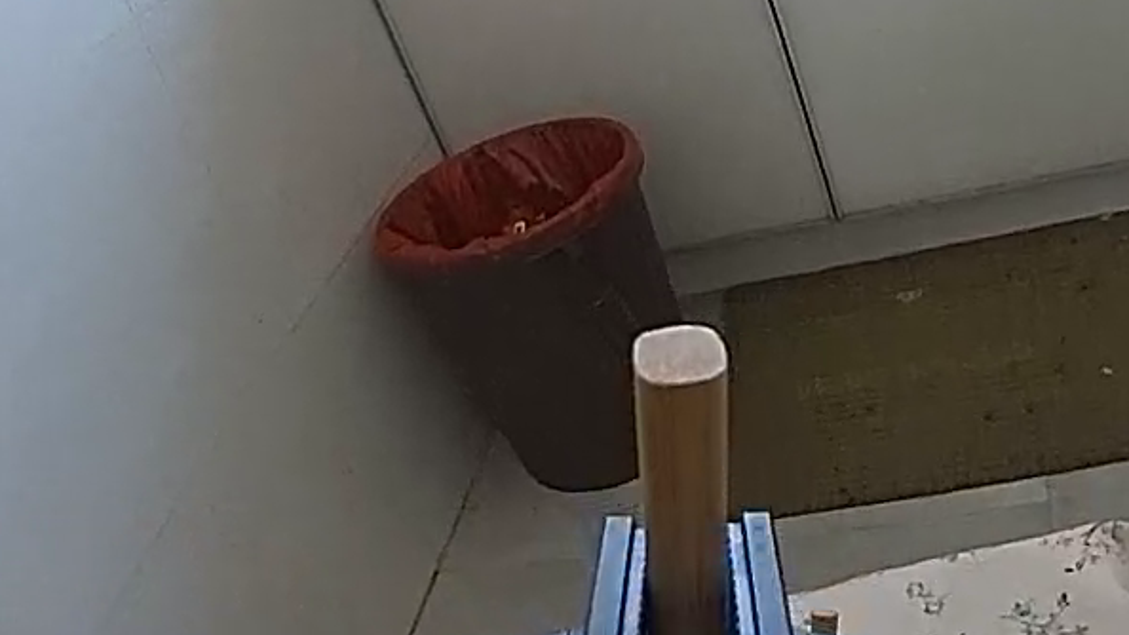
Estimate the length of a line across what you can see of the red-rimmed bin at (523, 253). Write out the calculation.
Physical size ≈ 22.4 cm
Edges: (458, 371), (656, 236)
Apparent size = sqrt((656 - 458)^2 + (371 - 236)^2) = 240 px
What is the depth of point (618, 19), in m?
1.161
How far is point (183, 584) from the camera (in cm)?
78.1
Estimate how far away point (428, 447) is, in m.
1.146
